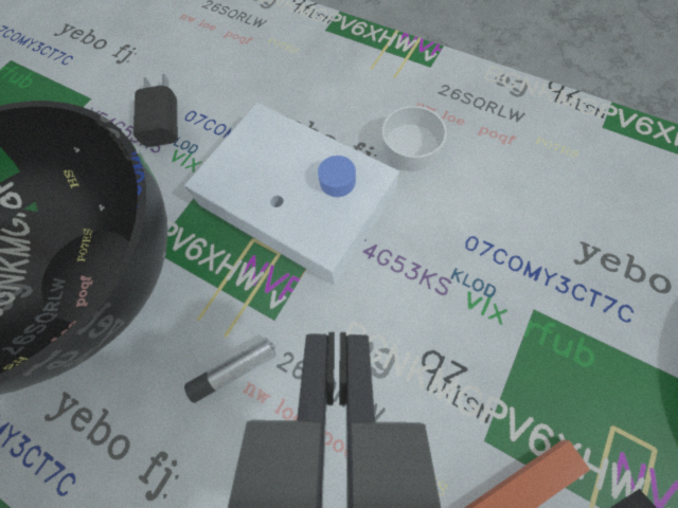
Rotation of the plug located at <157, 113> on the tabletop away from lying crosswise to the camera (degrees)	80
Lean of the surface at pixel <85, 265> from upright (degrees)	90
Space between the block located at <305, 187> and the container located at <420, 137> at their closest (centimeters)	1.3
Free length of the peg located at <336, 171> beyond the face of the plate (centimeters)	1.0
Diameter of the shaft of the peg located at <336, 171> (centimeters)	1.9
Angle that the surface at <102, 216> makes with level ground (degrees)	38
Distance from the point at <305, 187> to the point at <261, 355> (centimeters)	8.8
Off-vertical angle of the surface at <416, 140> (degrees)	90
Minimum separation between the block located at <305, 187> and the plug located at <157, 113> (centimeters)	4.2
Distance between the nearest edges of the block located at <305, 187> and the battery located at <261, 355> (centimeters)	4.2
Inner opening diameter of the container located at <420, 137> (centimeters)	3.5
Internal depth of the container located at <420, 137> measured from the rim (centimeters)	1.3
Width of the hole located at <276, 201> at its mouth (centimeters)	0.7
